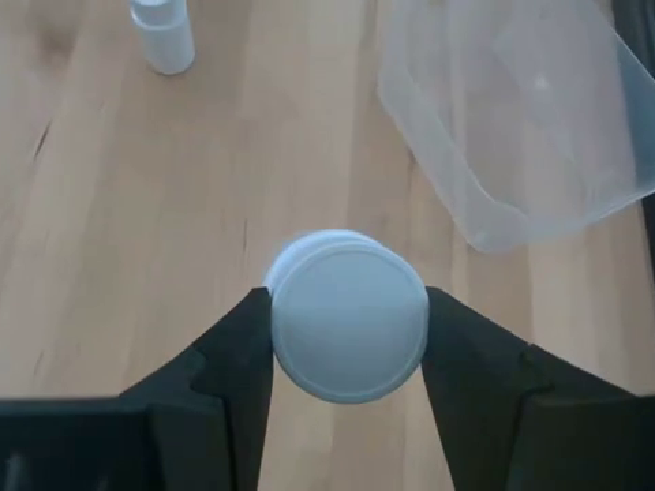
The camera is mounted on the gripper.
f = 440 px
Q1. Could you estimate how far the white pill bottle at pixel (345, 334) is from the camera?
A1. 10.3 cm

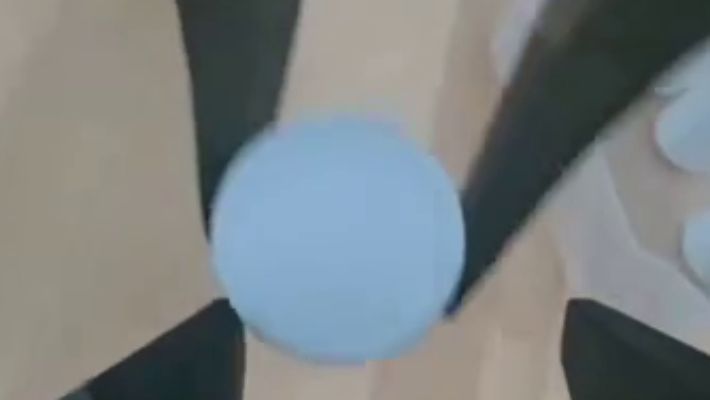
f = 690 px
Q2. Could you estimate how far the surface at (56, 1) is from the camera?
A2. 32.1 cm

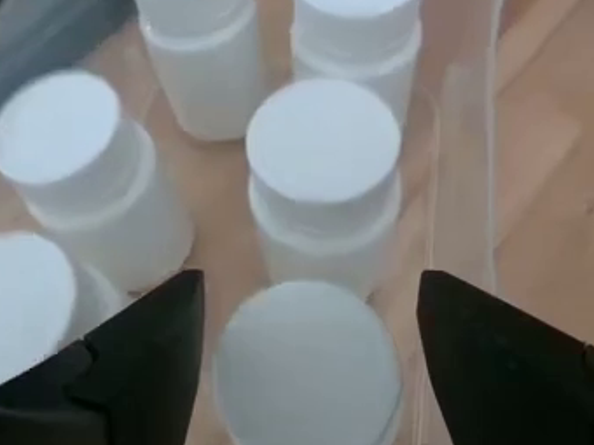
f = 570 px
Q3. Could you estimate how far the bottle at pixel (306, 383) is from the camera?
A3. 10.1 cm

